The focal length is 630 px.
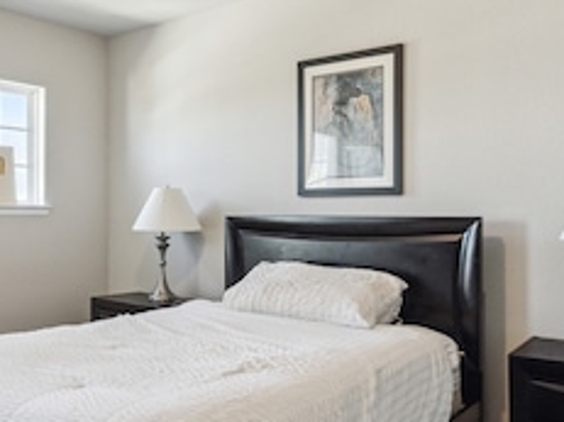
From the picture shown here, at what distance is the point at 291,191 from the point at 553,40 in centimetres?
151

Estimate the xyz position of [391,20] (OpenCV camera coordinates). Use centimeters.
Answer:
(54, -97, 332)

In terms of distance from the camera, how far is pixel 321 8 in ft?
11.7

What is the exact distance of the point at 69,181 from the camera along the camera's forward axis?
170 inches

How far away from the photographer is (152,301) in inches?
147

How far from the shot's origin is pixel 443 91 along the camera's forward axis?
3168 mm

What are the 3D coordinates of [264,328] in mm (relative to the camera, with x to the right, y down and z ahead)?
(-87, 508, 2739)

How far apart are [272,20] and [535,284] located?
6.72ft

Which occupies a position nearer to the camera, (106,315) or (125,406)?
(125,406)

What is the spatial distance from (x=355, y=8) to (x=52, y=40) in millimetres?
2087

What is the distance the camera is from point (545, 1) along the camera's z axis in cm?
290

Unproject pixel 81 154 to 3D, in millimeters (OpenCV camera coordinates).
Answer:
(-1441, -399, 4400)

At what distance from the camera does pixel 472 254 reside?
113 inches

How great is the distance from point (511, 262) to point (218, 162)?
1836mm

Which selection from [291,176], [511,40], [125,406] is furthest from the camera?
[291,176]

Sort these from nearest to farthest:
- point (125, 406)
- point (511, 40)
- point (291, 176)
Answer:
1. point (125, 406)
2. point (511, 40)
3. point (291, 176)

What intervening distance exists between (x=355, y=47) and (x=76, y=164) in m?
2.13

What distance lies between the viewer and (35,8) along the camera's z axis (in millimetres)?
3885

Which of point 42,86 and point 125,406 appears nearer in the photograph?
point 125,406

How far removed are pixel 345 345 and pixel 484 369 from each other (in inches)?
39.1

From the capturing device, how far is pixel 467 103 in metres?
3.10

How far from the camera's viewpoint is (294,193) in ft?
12.0

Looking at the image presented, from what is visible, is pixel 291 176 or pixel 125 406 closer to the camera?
pixel 125 406
